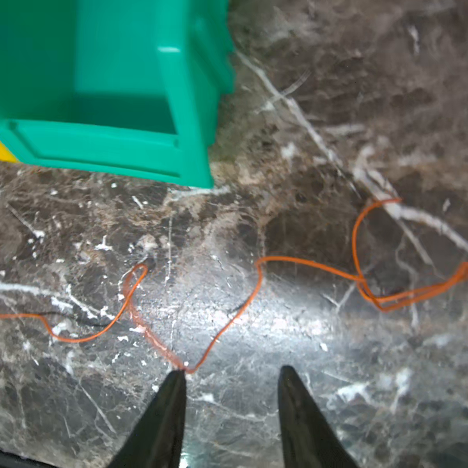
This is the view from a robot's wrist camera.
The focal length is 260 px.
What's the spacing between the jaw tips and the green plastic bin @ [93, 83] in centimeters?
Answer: 18 centimetres
